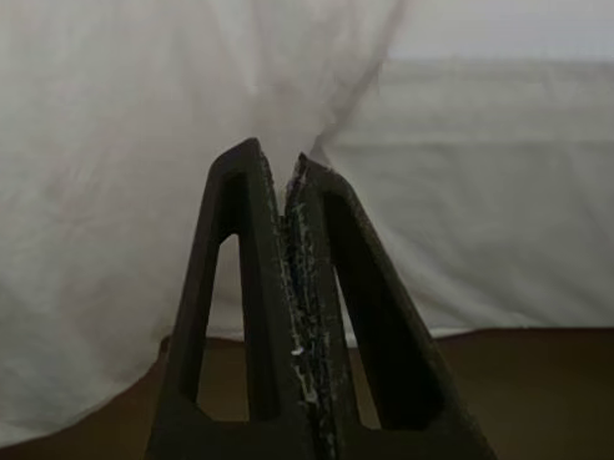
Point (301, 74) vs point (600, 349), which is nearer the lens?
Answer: point (301, 74)
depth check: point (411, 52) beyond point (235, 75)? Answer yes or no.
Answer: Yes
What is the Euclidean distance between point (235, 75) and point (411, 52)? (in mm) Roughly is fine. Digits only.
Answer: 143
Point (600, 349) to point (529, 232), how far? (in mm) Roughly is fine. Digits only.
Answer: 289
